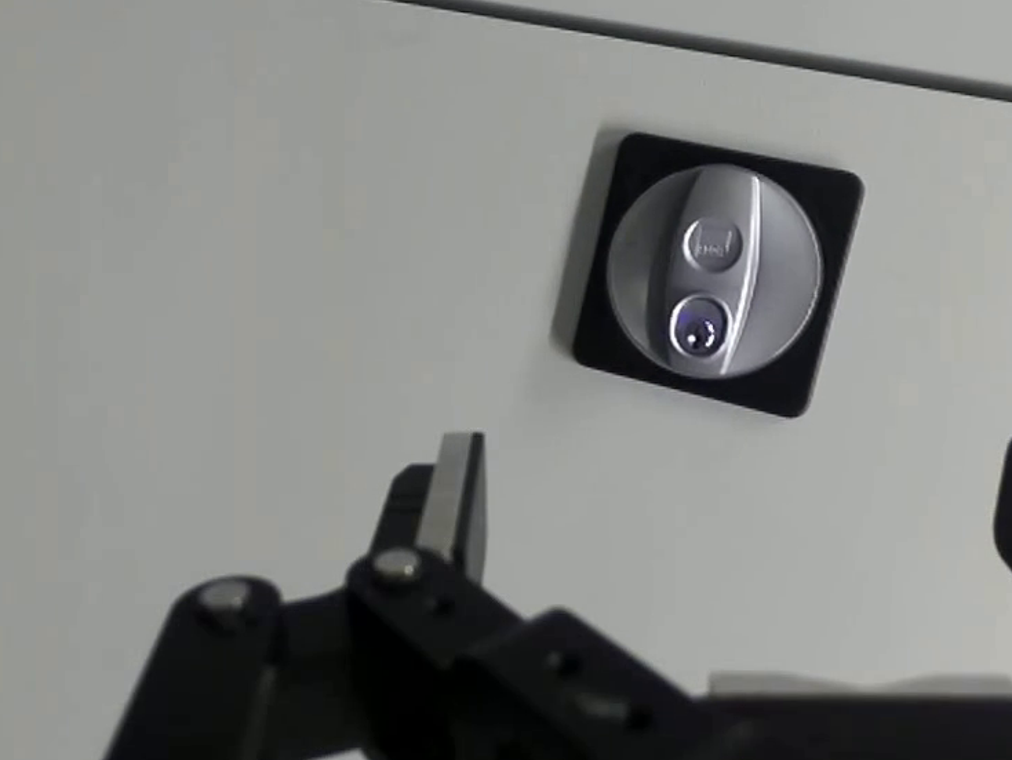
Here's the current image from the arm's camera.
Q: What width must the gripper clear to close on the square black backplate at pixel [770, 389] in centimetres? Tell me briefly.
A: Roughly 8.5 cm.
